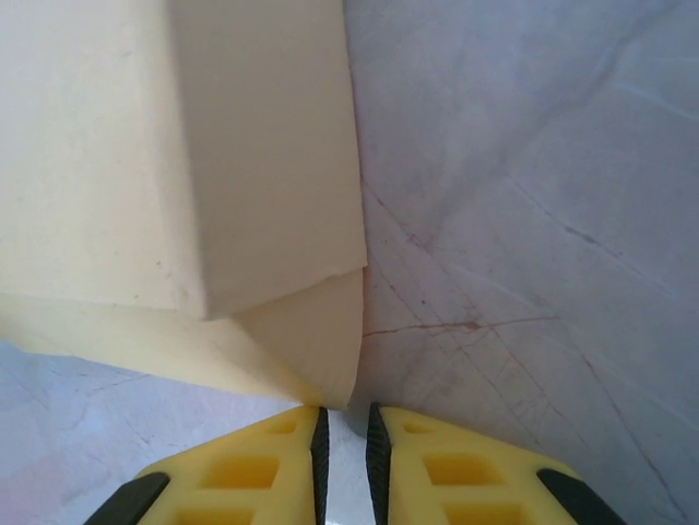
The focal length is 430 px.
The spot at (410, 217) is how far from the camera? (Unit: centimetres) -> Measured from the camera, the spot at (410, 217) is 8 cm away.
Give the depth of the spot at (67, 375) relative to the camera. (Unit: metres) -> From where the picture was taken, the spot at (67, 375) is about 0.18 m away.
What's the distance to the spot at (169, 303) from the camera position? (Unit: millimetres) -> From the lens, the spot at (169, 303) is about 67 mm away.
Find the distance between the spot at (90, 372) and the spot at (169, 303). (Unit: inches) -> As the crow flies, the spot at (90, 372) to the spot at (169, 303) is 5 in.
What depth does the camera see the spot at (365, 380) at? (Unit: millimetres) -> Along the camera's viewing axis, the spot at (365, 380) is 93 mm out.
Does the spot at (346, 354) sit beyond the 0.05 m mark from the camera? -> yep
